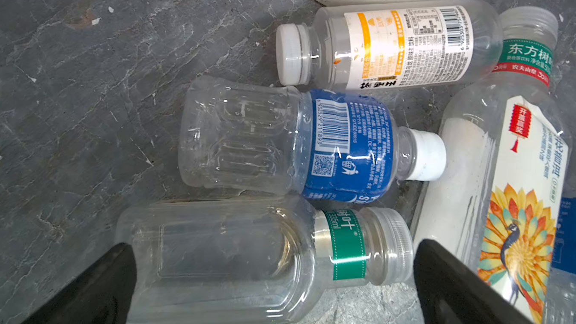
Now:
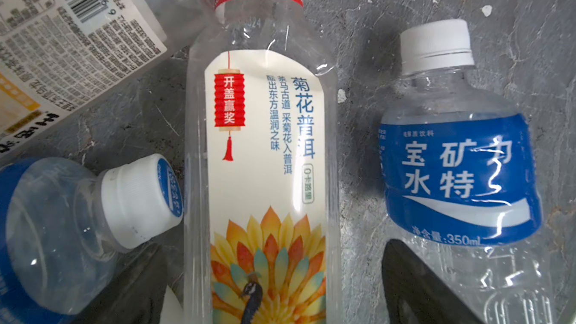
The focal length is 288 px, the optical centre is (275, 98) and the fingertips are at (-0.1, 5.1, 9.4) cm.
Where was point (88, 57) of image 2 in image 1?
[437, 63]
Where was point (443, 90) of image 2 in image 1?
out of view
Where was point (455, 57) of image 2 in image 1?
out of view
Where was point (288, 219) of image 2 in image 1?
[541, 202]
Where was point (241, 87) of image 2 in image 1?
[529, 117]
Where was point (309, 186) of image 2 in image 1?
[554, 192]
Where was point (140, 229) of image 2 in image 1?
[425, 171]
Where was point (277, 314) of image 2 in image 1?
[525, 252]
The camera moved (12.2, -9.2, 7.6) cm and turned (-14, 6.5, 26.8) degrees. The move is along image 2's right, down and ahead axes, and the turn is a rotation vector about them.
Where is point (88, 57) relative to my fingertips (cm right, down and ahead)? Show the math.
Match in image 1: (437, 63)
Lens distortion: small
Without the rotation = (437, 63) rotated by (14, -6.5, -26.8) degrees = (360, -73)
Parallax in x = 360 - 88 = 272 px
Pixels from centre = 360 - 275 = 85 px
Depth = (focal length * move right - pixels from centre * move ahead) / parallax = (288 * 12.2 - 85 * 7.6) / 272 = (3513.6 - 646) / 272 = 2867.6 / 272 = 10.5 cm
Right of the camera = (x - centre x) * depth / focal length = (88 - 275) * 10.5 / 288 = -6.8 cm
Down from the camera = (y - centre y) * depth / focal length = (57 - 98) * 10.5 / 288 = -1.5 cm
Offset = (right, down, depth) - fingertips = (-6.8, -1.5, 10.5) - (-0.1, 5.1, 9.4) = (-6.7, -6.6, 1.1) cm
Would the fingertips close on that exact spot? no
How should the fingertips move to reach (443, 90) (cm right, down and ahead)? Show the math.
Match in image 1: out of view, so can't triangulate
Depth by eye ≈ 13.1 cm
Right of the camera = (x - centre x) * depth / focal length = (443 - 275) * 13.1 / 288 = 7.6 cm
Down from the camera = (y - centre y) * depth / focal length = (90 - 98) * 13.1 / 288 = -0.4 cm
Offset = (right, down, depth) - fingertips = (7.6, -0.4, 13.1) - (-0.1, 5.1, 9.4) = (7.7, -5.5, 3.7) cm
Would the fingertips close on that exact spot? no
